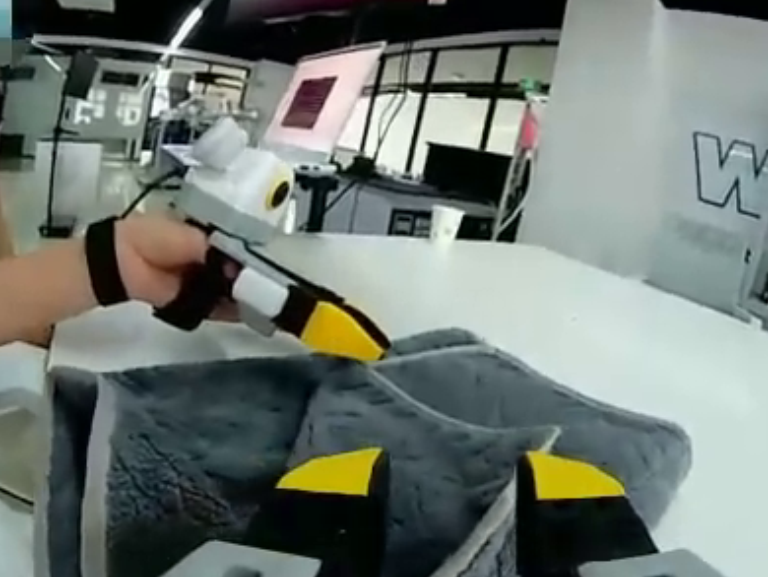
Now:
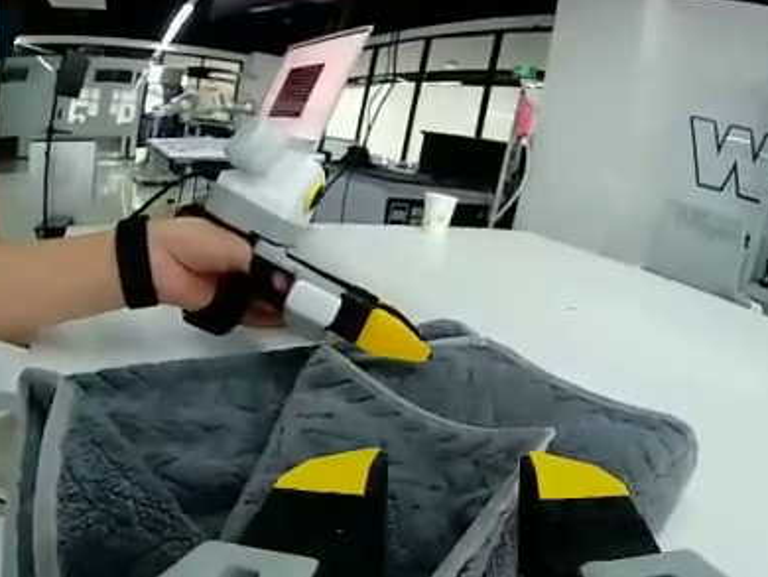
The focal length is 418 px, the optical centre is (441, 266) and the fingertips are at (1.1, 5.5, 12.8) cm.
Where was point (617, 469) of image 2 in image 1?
[614, 469]
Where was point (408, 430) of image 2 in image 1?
[426, 429]
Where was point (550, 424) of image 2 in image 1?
[555, 425]
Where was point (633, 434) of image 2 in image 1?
[631, 436]
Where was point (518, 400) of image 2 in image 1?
[524, 404]
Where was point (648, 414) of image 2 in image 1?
[645, 419]
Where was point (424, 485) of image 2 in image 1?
[440, 478]
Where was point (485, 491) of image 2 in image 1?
[495, 483]
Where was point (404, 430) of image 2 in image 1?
[423, 429]
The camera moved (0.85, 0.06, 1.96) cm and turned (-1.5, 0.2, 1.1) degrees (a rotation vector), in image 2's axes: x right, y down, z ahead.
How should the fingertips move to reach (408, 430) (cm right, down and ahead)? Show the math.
In image 1: (426, 429)
Lens distortion: small
Corrected for the turn = (426, 429) rotated by (1.5, -0.2, -1.1) degrees = (428, 417)
Disparity in x = 428 - 408 = 20 px
Pixels from centre = 428 - 441 = -13 px
Depth = (focal length * move right - pixels from centre * move ahead) / disparity = (418 * 0.85 - (-13) * 1.96) / 20 = (355.3 - (-25.48)) / 20 = 380.78 / 20 = 19.0 cm
Right of the camera ~ -1.6 cm
Down from the camera ~ 7.9 cm
From the fingertips = (right, down, depth) - fingertips = (-1.6, 7.9, 19.0) - (1.1, 5.5, 12.8) = (-2.7, 2.4, 6.2) cm
If I closed now, would that point be between the fingertips? no
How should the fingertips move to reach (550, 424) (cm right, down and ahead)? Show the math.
In image 1: (555, 425)
Lens distortion: too large to triangulate
Estimated depth ~ 22.3 cm
Right of the camera ~ 6.3 cm
Down from the camera ~ 9.1 cm
From the fingertips = (right, down, depth) - fingertips = (6.3, 9.1, 22.3) - (1.1, 5.5, 12.8) = (5.2, 3.6, 9.5) cm
If I closed now, would that point be between the fingertips? no
